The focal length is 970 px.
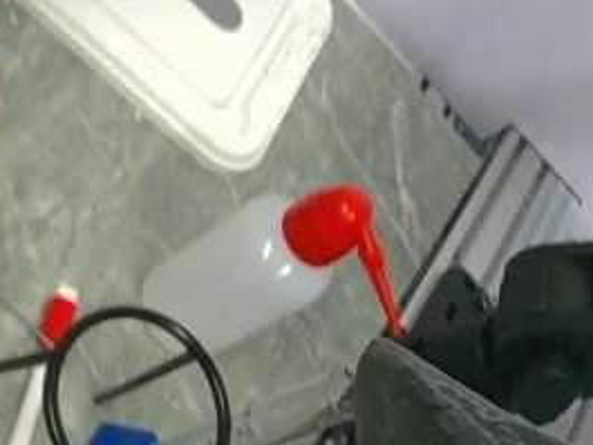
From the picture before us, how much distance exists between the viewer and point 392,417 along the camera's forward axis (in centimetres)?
12.7

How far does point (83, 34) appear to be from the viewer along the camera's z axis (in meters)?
0.57

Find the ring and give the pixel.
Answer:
(135, 410)

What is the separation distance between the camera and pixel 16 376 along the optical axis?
46.5cm

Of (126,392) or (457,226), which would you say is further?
(457,226)

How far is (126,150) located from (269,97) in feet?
0.40

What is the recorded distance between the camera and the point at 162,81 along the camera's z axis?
593 mm

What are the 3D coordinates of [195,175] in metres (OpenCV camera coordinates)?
(-0.064, -0.029, 0.599)

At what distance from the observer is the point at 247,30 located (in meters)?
0.66

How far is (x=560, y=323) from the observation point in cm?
54.7

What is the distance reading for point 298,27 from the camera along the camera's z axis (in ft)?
2.30

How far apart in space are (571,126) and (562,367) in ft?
1.10

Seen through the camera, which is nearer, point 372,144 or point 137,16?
point 137,16

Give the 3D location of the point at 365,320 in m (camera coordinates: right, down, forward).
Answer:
(0.042, 0.065, 0.648)

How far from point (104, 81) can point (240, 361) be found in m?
0.19

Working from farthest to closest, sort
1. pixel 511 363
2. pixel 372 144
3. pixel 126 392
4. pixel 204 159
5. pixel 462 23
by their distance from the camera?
pixel 462 23, pixel 372 144, pixel 204 159, pixel 511 363, pixel 126 392

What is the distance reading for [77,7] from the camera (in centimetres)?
57.0

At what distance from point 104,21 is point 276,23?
14.7cm
